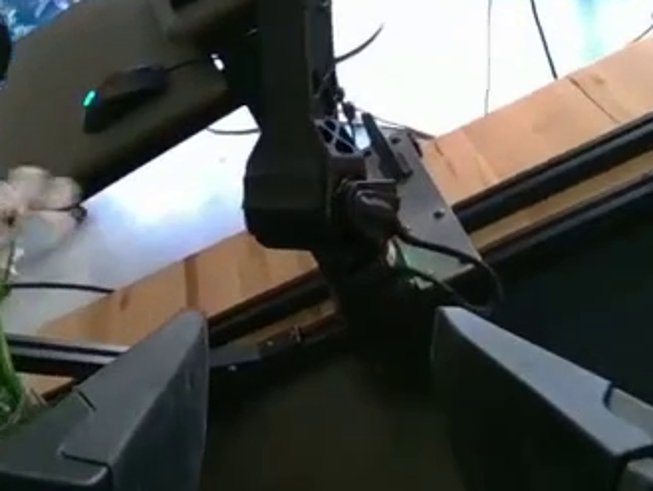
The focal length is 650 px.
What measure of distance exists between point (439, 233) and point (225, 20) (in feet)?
1.236

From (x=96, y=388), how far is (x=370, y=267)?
0.403 metres

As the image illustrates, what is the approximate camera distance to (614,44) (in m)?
1.945

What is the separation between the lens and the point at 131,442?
6.1 cm

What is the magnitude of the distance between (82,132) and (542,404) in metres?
0.807

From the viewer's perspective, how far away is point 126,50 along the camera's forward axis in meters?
0.879

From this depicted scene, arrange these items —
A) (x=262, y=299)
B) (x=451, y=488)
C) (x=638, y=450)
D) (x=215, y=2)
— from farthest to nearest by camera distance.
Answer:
(x=215, y=2) > (x=262, y=299) > (x=451, y=488) > (x=638, y=450)

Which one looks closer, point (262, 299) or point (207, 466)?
point (207, 466)

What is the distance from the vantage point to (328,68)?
0.437 metres

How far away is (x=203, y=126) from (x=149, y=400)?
2.429 feet

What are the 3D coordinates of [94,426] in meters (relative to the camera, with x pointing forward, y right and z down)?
(0.063, -0.023, 0.018)

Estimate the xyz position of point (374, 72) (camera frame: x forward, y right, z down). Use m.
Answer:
(2.383, 0.170, -0.639)

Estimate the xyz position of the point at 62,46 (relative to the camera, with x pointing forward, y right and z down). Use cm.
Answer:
(101.4, -43.5, -32.6)

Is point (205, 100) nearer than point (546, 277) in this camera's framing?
No

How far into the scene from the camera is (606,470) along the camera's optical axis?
64mm

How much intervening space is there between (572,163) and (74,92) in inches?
26.37

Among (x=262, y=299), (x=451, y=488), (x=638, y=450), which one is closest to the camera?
(x=638, y=450)

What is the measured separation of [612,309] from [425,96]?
1797 mm

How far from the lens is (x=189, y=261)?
2.174 ft

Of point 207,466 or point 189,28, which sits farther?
point 189,28

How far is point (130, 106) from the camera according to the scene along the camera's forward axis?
780 mm

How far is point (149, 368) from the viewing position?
0.256ft

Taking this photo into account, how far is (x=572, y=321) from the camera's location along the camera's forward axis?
0.454m
